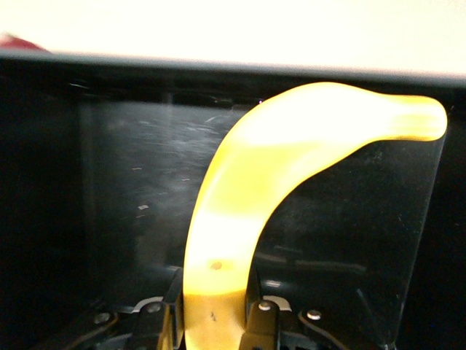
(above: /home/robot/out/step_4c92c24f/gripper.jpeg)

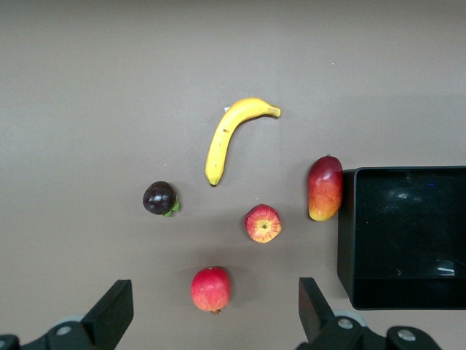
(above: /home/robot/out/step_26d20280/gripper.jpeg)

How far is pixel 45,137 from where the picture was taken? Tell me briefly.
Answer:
About 22 inches.
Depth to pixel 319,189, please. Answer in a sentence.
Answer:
I'd say 20 inches.
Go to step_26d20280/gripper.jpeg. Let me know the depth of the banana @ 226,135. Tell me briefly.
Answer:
20 inches from the camera.
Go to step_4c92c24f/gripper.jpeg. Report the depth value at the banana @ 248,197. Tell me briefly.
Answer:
5 inches, roughly.
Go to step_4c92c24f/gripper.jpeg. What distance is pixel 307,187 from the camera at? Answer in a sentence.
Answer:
It's about 9 inches away.
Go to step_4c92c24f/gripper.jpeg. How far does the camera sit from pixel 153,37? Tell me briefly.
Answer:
Approximately 9 inches.
